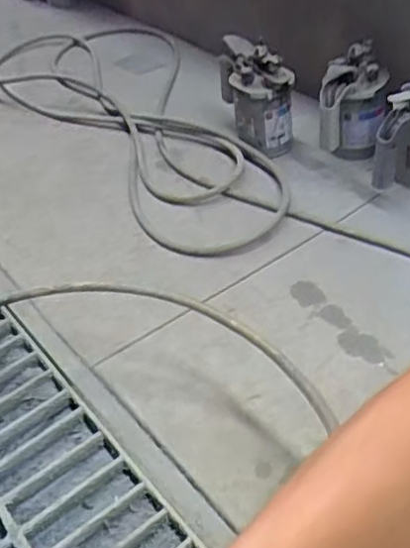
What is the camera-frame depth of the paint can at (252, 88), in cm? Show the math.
Edges: (263, 42), (258, 149)
Actual span across the line of sight ≈ 19.6 cm
Span in the image = √((263 − 258)² + (149 − 42)²) = 107 px
Focal length ≈ 640 px
Depth = focal length × actual span ÷ span in the image = 640 × 19.6 ÷ 107 = 117.2 cm
